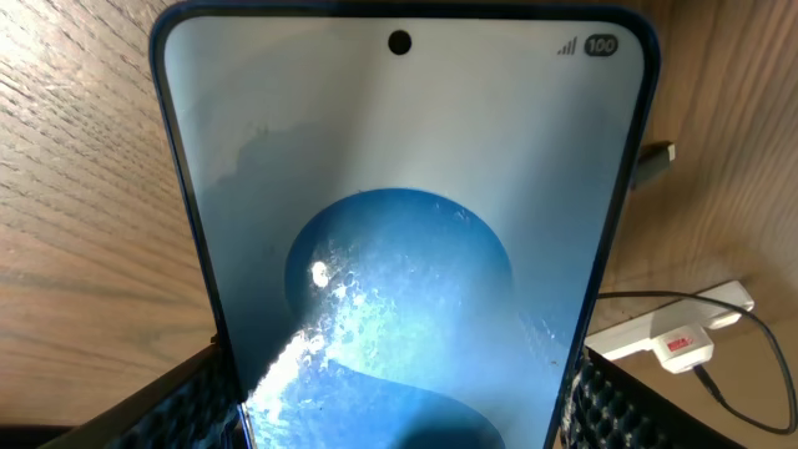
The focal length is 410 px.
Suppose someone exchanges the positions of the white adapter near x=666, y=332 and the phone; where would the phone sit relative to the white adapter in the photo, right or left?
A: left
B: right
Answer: B: right
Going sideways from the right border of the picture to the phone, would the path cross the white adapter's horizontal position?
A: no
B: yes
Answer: B: yes
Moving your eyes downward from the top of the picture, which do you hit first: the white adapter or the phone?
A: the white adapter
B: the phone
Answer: B: the phone
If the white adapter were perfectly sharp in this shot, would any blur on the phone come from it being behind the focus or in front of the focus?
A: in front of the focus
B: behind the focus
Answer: A: in front of the focus
